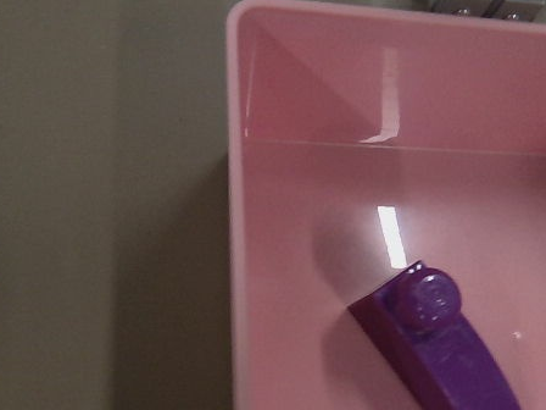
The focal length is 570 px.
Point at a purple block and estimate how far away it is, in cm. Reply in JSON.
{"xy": [411, 317], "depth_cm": 24.7}
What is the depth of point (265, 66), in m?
0.25
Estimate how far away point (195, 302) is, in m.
0.29
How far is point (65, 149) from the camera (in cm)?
29.8
